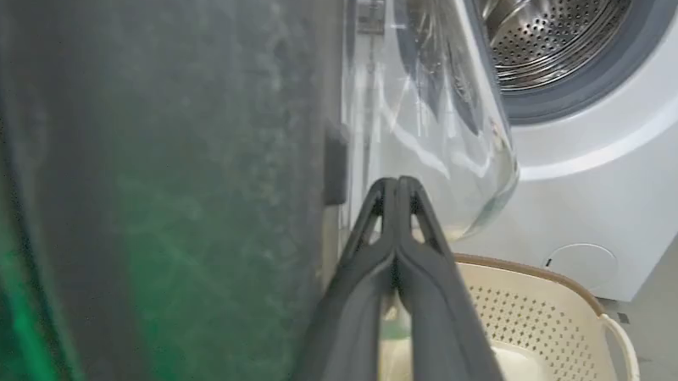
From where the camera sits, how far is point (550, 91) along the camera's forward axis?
496 mm

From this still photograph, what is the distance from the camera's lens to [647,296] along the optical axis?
26.54 inches

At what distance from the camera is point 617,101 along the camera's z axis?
0.462 metres

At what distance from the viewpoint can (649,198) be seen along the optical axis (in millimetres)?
505

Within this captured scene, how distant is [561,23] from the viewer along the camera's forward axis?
2.358ft

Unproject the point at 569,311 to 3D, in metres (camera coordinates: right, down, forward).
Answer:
(0.305, 0.165, 0.518)

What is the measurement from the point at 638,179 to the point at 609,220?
78mm

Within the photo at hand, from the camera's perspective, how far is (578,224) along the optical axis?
1.843 feet

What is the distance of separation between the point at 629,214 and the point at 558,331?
194 mm

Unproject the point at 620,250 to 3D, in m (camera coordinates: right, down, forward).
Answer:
(0.423, 0.093, 0.569)

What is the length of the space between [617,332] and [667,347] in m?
0.281

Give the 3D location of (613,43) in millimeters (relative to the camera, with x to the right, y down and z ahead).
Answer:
(331, -179, 446)

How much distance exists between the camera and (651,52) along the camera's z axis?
420mm

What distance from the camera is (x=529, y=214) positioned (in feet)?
1.881

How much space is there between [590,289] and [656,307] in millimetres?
151

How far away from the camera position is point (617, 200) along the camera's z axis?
52.0 cm

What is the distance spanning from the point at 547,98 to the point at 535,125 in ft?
0.129
